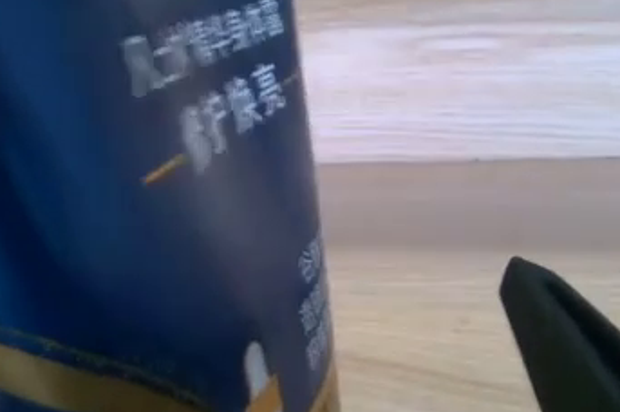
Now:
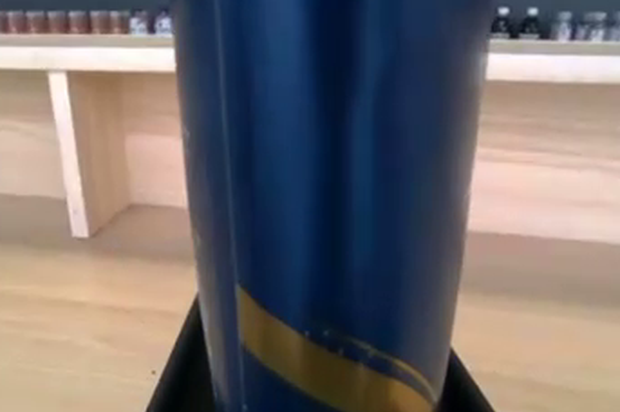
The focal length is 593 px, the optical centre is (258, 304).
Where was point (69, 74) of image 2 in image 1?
out of view
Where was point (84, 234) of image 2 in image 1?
out of view
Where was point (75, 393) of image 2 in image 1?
out of view
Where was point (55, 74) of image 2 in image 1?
out of view
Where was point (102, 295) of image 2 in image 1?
out of view
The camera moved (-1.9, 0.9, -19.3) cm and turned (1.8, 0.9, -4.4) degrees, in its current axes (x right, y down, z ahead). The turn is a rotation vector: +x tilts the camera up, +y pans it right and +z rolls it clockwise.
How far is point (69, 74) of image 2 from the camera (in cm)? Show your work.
Match in image 1: out of view, so can't triangulate
Depth: about 53.3 cm
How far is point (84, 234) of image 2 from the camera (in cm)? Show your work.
Match in image 1: out of view, so can't triangulate
Depth: about 59.7 cm
